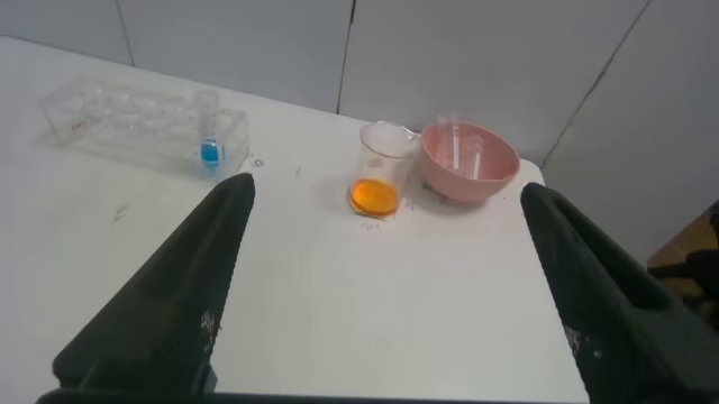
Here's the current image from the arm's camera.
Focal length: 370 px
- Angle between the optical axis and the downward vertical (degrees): 47
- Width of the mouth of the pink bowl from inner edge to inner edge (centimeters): 14.3
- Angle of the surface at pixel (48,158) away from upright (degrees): 90
